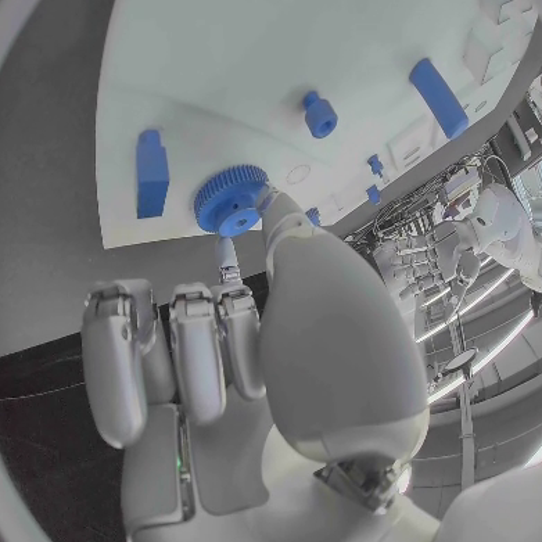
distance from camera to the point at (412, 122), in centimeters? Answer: Roughly 13 centimeters.
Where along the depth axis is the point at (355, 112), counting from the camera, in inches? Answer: Roughly 4 inches.
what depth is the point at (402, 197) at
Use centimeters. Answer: Roughly 51 centimeters.
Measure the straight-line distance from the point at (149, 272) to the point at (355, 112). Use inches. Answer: Roughly 9 inches.
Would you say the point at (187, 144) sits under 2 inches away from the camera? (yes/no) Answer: No.
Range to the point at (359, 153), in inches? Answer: Roughly 6 inches.
